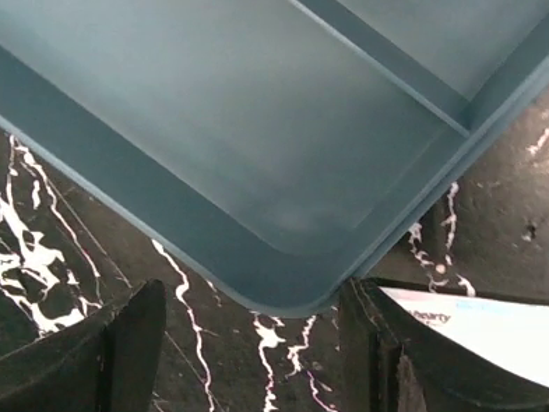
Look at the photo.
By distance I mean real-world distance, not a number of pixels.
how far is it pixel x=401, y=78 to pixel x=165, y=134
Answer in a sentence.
The actual distance between pixel x=401, y=78 and pixel x=165, y=134 is close to 76mm.
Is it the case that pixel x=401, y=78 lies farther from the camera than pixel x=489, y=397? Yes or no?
Yes.
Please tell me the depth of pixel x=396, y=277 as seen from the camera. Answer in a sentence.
Relative to the camera, pixel x=396, y=277 sits at a depth of 174mm.
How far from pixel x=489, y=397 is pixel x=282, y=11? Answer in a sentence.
The segment joining pixel x=282, y=11 and pixel x=489, y=397 has a length of 114mm.
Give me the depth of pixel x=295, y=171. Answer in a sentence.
From the look of it, pixel x=295, y=171 is 167mm from the camera.
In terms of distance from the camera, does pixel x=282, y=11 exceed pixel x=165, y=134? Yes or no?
No.
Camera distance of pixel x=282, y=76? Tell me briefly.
In camera coordinates, pixel x=282, y=76 has a depth of 155mm.
